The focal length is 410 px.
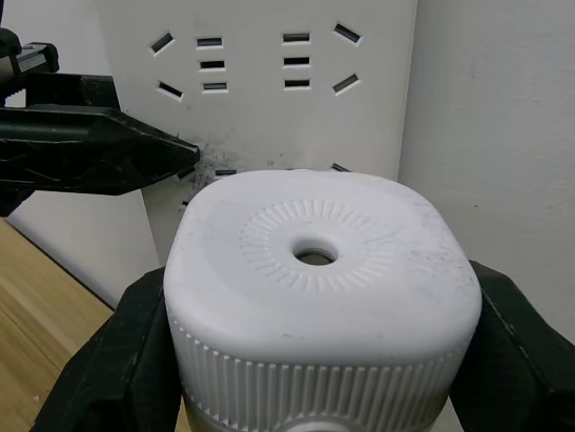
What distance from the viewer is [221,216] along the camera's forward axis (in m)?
0.085

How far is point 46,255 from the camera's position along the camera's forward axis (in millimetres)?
400

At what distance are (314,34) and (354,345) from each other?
0.299ft

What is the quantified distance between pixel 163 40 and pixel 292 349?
4.06 inches

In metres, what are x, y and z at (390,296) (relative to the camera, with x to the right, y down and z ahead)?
(0.017, 0.013, 0.068)

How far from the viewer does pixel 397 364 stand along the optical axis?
0.203 ft

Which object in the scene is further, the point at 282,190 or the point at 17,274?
the point at 17,274

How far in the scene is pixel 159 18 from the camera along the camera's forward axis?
0.118m

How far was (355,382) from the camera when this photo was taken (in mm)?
62

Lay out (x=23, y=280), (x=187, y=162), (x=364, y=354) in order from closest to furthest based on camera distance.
(x=364, y=354)
(x=187, y=162)
(x=23, y=280)

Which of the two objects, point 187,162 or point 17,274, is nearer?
point 187,162

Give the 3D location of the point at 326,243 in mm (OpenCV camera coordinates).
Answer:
(8, 6, 83)

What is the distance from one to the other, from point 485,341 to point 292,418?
0.036 m

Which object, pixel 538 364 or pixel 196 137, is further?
pixel 196 137

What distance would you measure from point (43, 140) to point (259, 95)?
68mm

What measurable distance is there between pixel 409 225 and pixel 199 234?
4.2cm

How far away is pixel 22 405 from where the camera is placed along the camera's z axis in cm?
26.3

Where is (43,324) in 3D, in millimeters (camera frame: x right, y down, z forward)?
(-197, 87, 320)

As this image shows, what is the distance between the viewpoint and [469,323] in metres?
0.067

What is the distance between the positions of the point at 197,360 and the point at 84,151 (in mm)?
88

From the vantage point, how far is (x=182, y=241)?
0.256ft

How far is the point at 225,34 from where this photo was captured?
0.392 ft

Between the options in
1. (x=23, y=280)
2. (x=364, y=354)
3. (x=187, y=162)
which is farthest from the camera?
(x=23, y=280)
